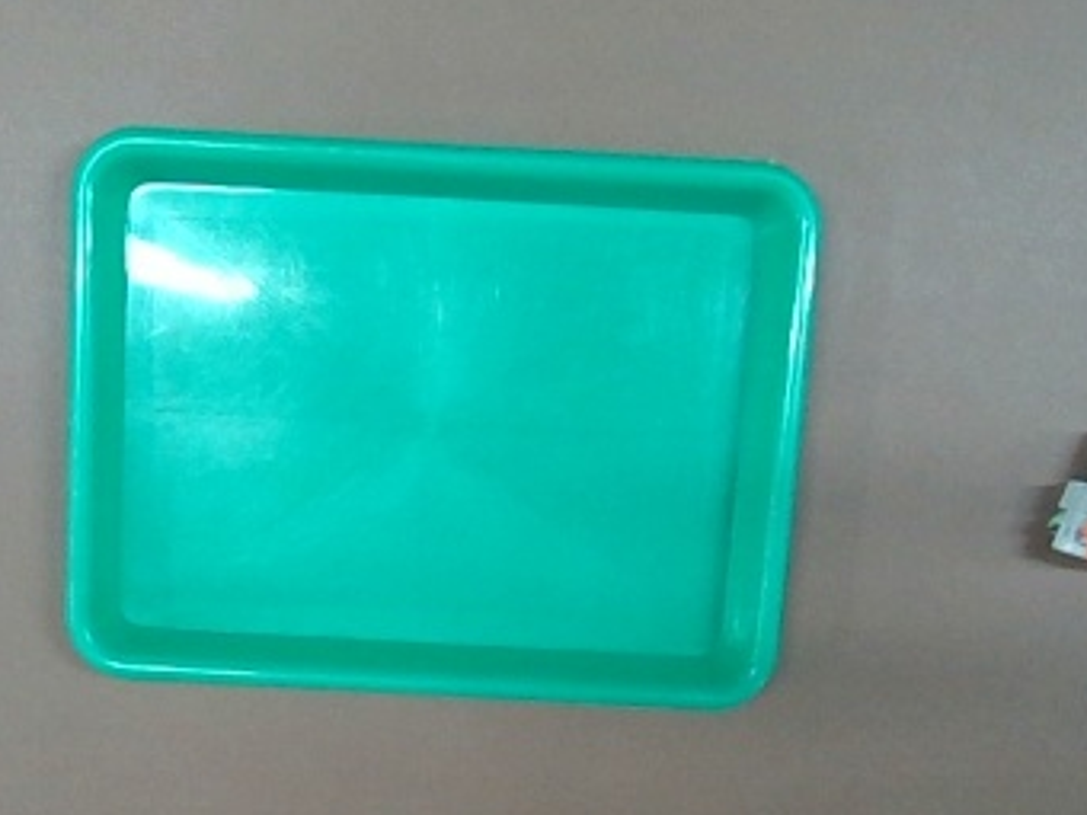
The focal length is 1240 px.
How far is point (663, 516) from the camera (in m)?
0.602
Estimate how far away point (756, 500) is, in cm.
58.7
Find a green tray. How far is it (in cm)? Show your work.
Pixel: (442, 413)
Edge pixels: (70, 401), (801, 439)
Span in the image = √((801 - 70)² + (439 - 401)²) = 732 px
Real span ≈ 34.0 cm
Distance from the camera = focal length × real span / span in the image = 1240 × 34.0 / 732 = 57.6 cm
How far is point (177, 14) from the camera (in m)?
0.564
